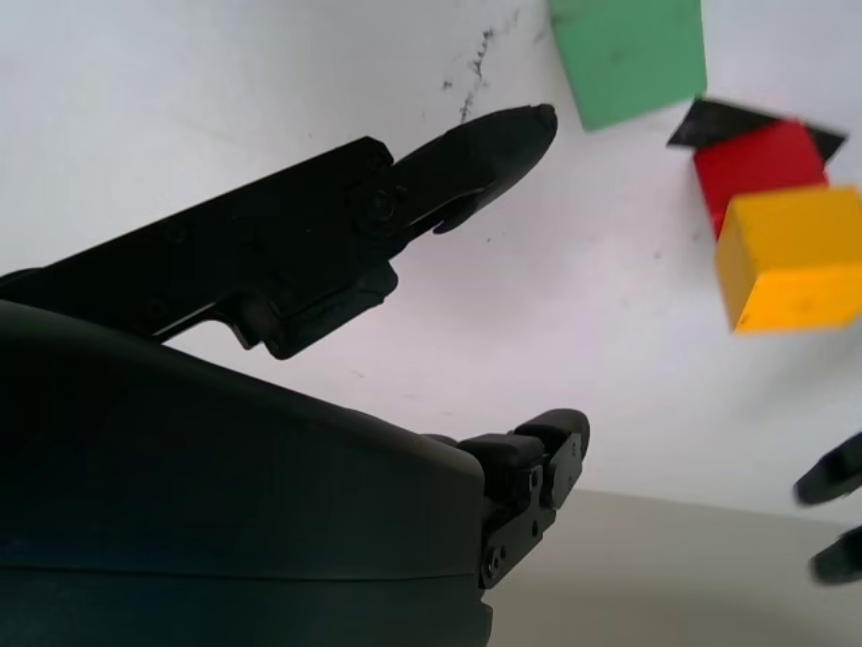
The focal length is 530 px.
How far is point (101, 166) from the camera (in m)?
0.33
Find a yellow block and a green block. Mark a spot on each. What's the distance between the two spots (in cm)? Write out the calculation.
Yellow block: pixel (788, 252), depth ≈ 21.5 cm
Green block: pixel (633, 53), depth ≈ 19.1 cm
Gap across the image ≈ 10.0 cm
Depth gap = 21.5 − 19.1 = 2.4 cm
Straight-line distance = √(gap across the image² + depth gap²) = √(10.0² + 2.4²) = 10.3 cm
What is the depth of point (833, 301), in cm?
22.0
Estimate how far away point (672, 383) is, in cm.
49.0
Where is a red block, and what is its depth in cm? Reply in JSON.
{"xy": [773, 158], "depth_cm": 24.8}
